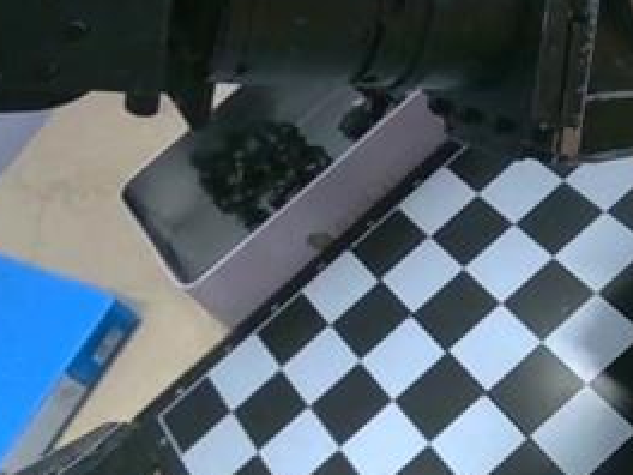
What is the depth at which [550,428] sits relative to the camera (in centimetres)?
40.8

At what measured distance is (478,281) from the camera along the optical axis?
0.474 m

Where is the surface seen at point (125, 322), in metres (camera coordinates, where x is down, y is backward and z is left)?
(0.049, -0.604, 0.105)

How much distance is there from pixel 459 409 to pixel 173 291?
0.227m

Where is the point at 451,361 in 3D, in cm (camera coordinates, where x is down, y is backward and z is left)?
(5.5, -45.5, -6.1)

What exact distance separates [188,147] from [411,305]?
7.63 inches

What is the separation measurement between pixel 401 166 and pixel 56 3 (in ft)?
0.933

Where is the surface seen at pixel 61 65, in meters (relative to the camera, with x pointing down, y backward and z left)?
(-0.044, -0.288, 0.065)

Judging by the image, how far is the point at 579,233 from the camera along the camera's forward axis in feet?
1.512

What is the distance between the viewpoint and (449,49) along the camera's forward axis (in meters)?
0.336

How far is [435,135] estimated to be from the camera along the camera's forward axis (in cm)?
54.2

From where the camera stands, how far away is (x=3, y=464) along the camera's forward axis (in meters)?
0.572

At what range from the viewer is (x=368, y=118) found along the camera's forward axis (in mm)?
594

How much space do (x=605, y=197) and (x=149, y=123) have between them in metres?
0.361

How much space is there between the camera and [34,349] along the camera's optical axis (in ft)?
2.026

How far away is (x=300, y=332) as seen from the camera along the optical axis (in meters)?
0.516

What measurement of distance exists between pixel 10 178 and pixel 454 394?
0.449 metres

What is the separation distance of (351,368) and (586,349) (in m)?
0.114
